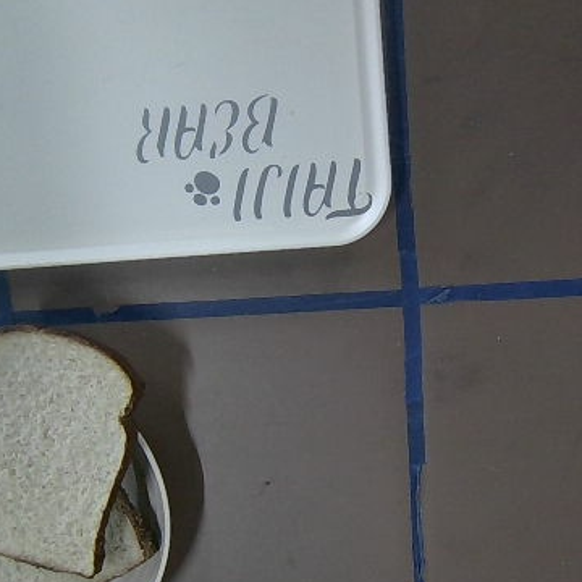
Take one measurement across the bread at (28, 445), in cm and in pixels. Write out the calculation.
Physical size ≈ 13.5 cm
Edge pixels: (0, 554), (58, 332)
Size in the image = √((58 - 0)² + (554 - 332)²) = 229 px
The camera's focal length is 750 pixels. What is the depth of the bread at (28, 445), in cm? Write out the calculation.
Distance = focal length · physical size / size in the image = 750 · 13.5 / 229 = 44.2 cm
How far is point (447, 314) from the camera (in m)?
0.440
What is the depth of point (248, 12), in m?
0.415
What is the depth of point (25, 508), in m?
0.425
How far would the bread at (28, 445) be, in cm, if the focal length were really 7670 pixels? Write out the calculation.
Distance = focal length · physical size / size in the image = 7670 · 13.5 / 229 = 452.2 cm
